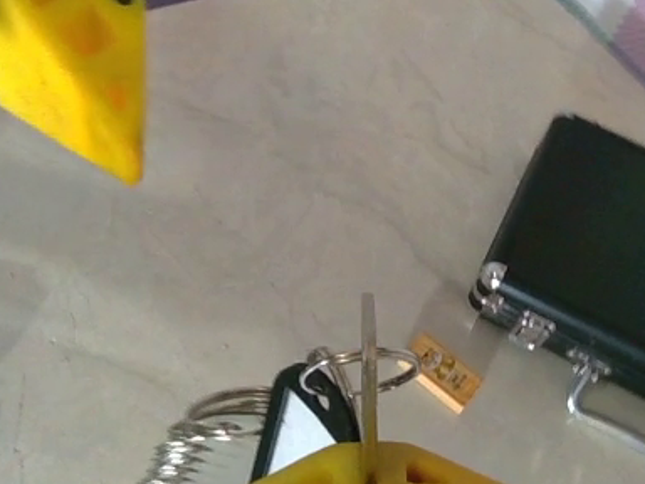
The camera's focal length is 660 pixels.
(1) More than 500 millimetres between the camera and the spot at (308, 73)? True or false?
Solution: true
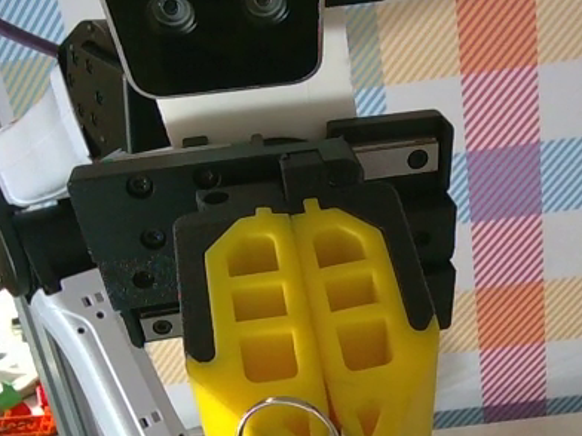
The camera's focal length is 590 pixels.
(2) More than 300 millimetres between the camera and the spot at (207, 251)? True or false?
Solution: false
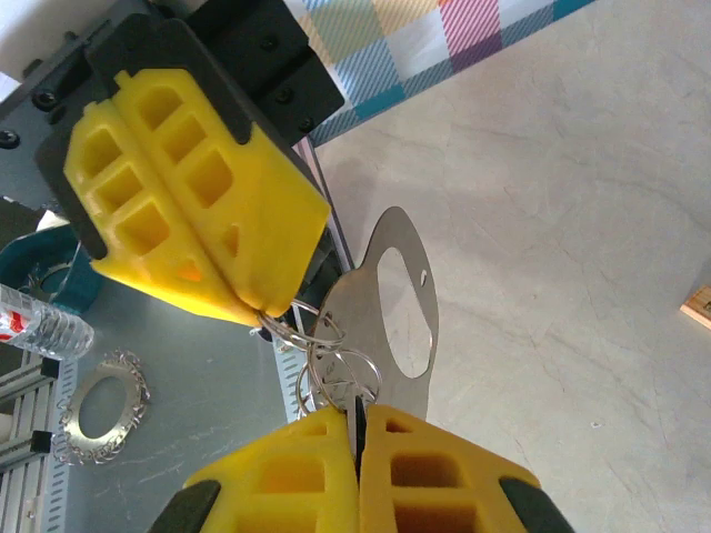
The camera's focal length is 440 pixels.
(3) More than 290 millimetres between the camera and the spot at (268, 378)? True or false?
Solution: true
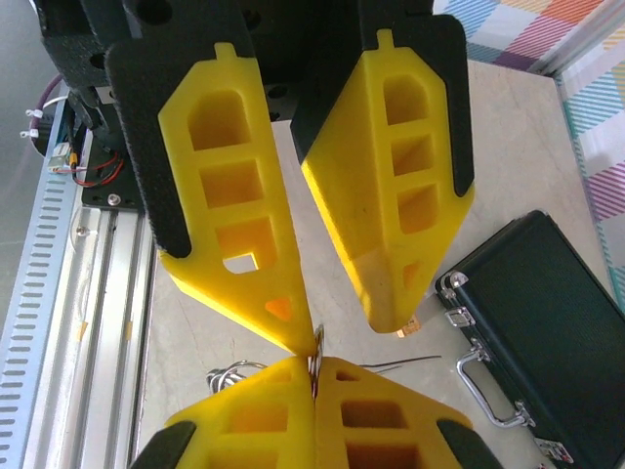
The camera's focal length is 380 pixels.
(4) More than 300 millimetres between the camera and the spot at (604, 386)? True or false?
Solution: true
